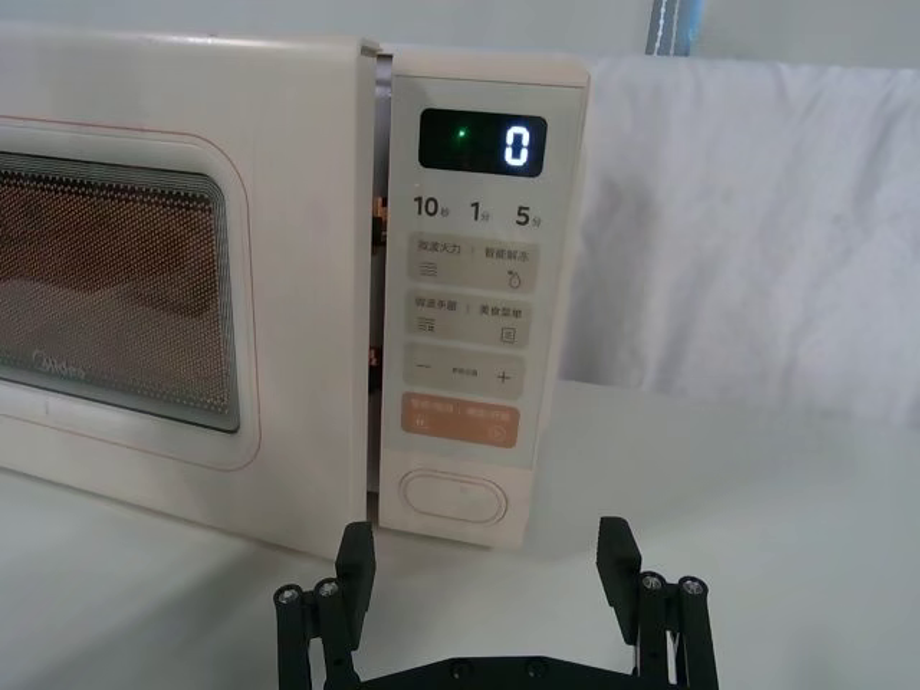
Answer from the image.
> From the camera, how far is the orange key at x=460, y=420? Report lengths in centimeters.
27.7
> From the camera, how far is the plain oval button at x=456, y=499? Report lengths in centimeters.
29.5
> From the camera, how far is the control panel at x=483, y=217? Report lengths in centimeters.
24.1
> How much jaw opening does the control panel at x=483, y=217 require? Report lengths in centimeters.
8.4
